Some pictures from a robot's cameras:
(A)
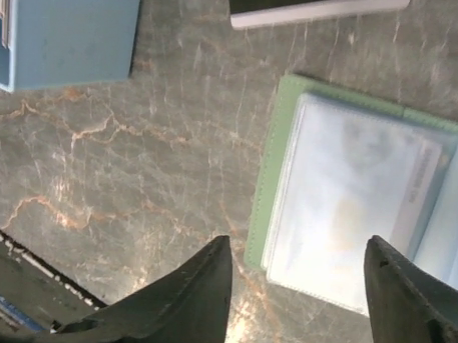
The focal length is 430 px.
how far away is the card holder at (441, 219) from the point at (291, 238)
7.0 cm
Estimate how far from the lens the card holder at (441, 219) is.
17.0 cm
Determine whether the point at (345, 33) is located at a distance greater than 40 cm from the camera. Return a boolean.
false
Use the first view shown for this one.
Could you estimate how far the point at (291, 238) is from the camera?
20.4 cm
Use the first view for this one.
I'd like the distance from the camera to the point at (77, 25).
20.6 cm
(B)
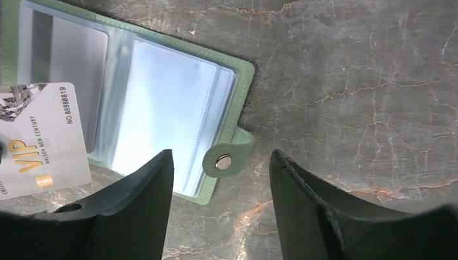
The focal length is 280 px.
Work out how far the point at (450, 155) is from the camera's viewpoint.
17.3 cm
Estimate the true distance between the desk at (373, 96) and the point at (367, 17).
4.5 cm
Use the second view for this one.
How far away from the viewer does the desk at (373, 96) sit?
16.7 cm
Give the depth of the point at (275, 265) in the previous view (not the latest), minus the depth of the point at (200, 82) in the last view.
3.7 cm
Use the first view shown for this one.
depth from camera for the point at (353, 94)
18.8 cm
